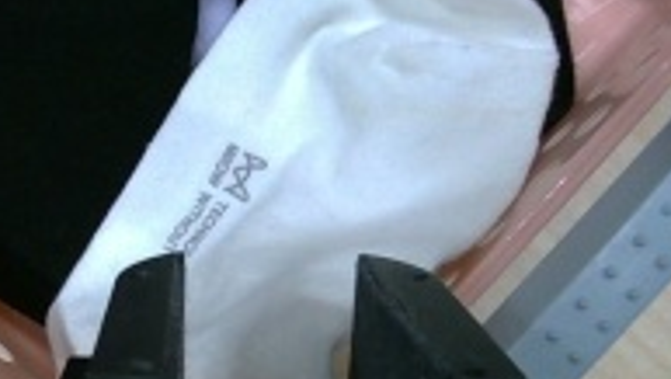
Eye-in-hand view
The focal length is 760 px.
Q: How much extra distance from the camera does the surface at (x=498, y=279) have compared with the surface at (x=366, y=259)?
A: 1.2 inches.
Q: How much extra distance from the camera does the surface at (x=474, y=300) have compared with the surface at (x=624, y=248)?
A: 0.9 inches.
Q: How far do you reckon the surface at (x=366, y=259) is from the surface at (x=29, y=60)?
A: 3.9 inches.
Q: Tell me the distance from the viewpoint to the surface at (x=241, y=210).
A: 6.6 inches.
Q: Is the surface at (x=523, y=43) at less than 9 inches from the camera?
A: Yes.
Q: Where along the depth axis is the surface at (x=29, y=60), counting from the camera?
A: 6.4 inches.
